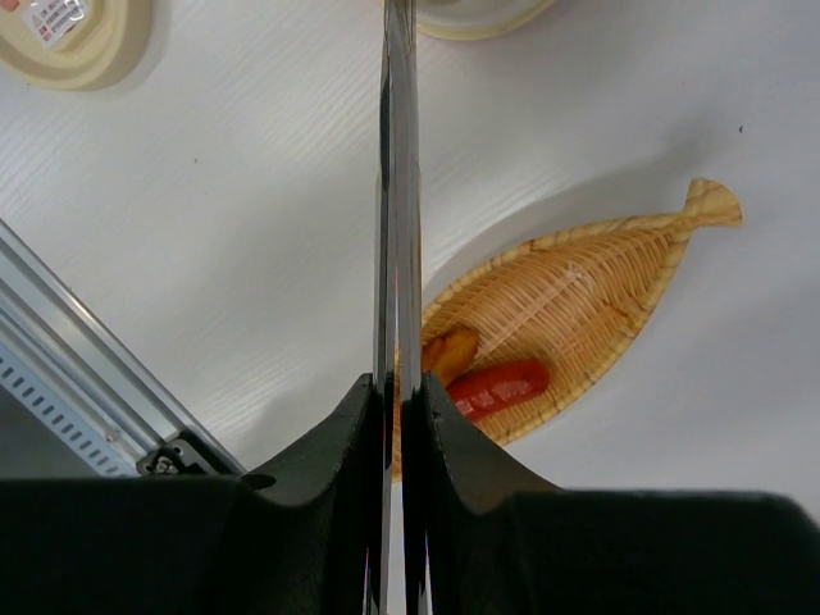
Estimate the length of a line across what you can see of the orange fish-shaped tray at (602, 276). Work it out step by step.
True size ≈ 17.7 cm
Opposite edges: (472, 369), (736, 198)
Size in pixels = √((736 − 472)² + (369 − 198)²) = 315 px
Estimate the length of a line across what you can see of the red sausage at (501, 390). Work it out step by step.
True size ≈ 2.6 cm
Opposite edges: (491, 367), (508, 406)
Size in pixels = √((508 − 491)² + (406 − 367)²) = 43 px
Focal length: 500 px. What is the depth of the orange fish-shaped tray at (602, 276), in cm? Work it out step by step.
Depth = focal length × true size ÷ size in pixels = 500 × 17.7 ÷ 315 = 28.1 cm
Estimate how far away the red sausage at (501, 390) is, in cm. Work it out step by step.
Depth = focal length × true size ÷ size in pixels = 500 × 2.6 ÷ 43 = 30.2 cm
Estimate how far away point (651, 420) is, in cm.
34.3
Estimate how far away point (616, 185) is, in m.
0.28
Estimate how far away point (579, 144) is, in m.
0.28
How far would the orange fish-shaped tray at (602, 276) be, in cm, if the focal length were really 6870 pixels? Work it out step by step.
Depth = focal length × true size ÷ size in pixels = 6870 × 17.7 ÷ 315 = 386.0 cm
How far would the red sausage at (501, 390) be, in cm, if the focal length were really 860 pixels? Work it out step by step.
Depth = focal length × true size ÷ size in pixels = 860 × 2.6 ÷ 43 = 52.0 cm
